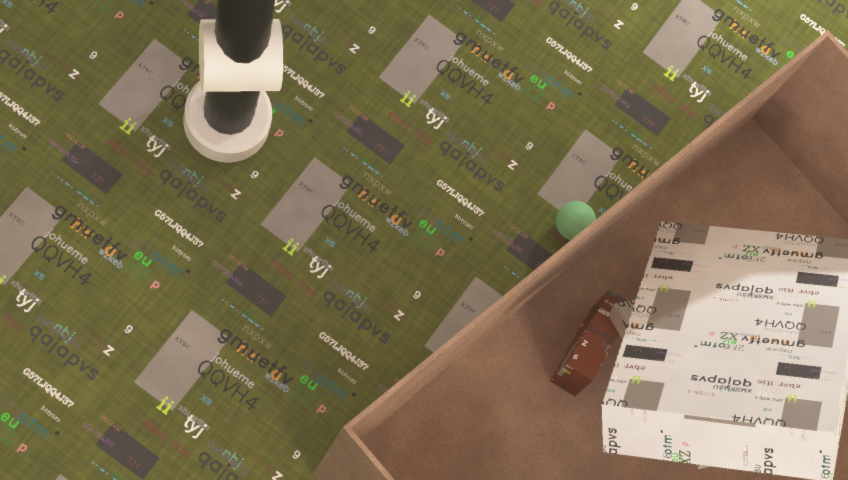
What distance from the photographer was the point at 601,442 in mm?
1891

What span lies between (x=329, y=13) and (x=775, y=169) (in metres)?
0.487

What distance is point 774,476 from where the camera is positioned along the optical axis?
1.911m

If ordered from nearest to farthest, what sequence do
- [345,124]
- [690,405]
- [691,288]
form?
[690,405]
[691,288]
[345,124]

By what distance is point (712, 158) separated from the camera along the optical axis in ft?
6.563

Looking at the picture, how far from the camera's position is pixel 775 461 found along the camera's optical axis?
1.661m

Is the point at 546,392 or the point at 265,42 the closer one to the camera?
the point at 265,42

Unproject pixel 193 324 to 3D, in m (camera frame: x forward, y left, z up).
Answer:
(1.860, 0.221, -0.081)

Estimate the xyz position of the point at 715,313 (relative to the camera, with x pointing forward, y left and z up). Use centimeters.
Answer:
(176.8, -26.5, -6.7)

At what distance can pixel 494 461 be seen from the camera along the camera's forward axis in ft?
6.127

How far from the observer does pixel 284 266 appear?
1.892 meters

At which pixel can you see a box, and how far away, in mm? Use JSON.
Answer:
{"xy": [588, 347], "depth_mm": 1842}

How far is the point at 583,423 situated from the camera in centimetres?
189.4

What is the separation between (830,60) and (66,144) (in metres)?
0.739

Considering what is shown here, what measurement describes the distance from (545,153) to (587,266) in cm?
12.5

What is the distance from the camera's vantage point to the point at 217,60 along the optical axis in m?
1.724

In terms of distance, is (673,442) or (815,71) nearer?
(673,442)

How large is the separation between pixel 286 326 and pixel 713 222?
0.452 metres
